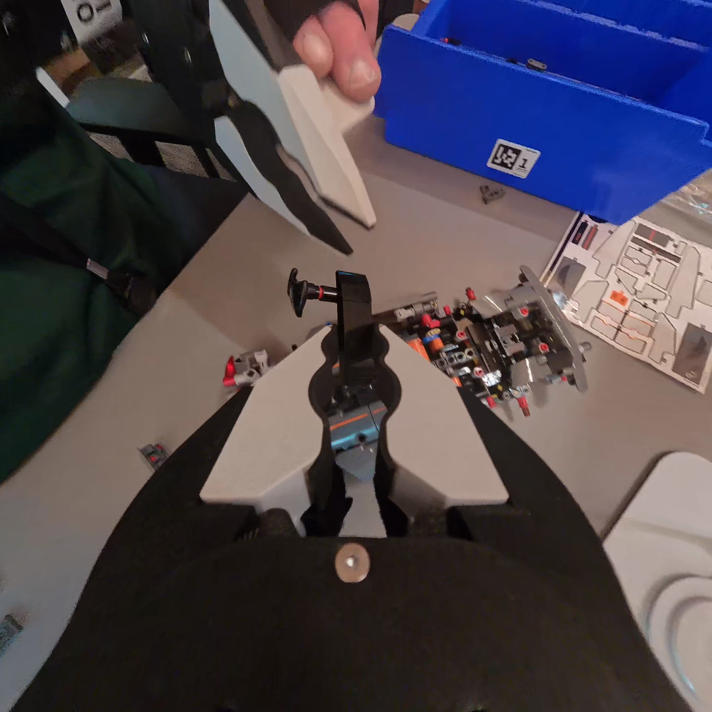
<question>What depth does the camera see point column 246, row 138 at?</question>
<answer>Roughly 15.4cm.</answer>
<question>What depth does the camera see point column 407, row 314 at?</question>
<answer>Roughly 24.0cm.</answer>
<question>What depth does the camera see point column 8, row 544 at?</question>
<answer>Roughly 22.4cm.</answer>
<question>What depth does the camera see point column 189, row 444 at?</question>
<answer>Roughly 7.4cm.</answer>
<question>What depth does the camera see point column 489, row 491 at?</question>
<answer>Roughly 6.5cm.</answer>
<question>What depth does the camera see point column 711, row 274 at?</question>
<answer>Roughly 28.7cm.</answer>
